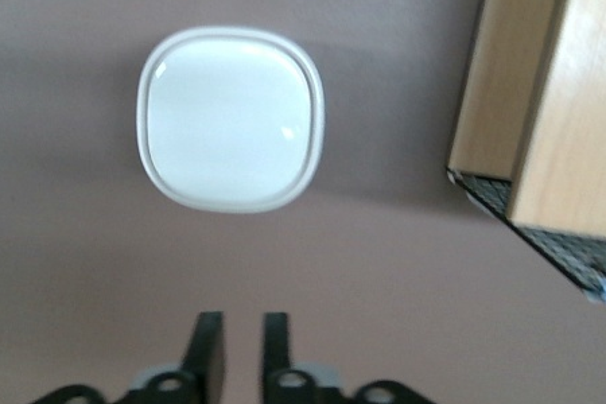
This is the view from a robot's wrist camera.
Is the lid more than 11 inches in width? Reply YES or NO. NO
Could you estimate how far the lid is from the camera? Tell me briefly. 14.2 inches, roughly.
